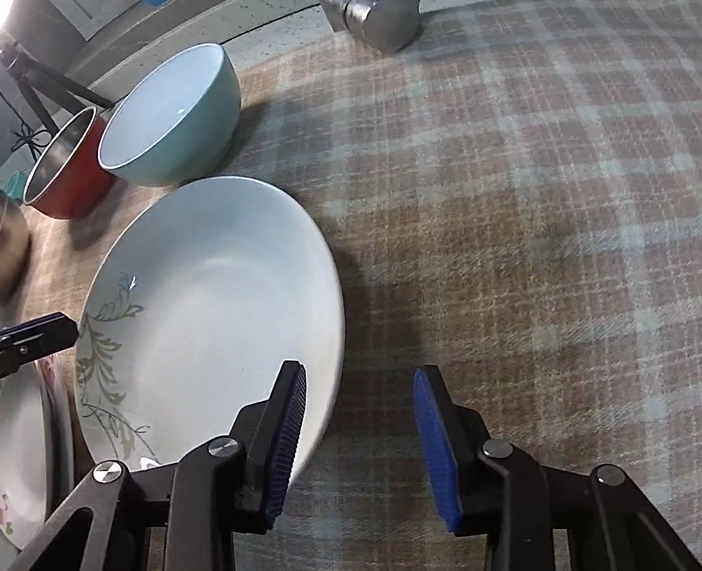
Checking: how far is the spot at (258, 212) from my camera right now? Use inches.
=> 7.5 inches
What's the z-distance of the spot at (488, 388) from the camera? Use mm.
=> 150 millimetres
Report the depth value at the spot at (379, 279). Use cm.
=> 18.1 centimetres
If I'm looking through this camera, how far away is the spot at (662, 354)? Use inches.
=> 5.0 inches
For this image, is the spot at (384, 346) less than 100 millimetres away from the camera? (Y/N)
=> N
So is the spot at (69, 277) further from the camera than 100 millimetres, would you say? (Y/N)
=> Y
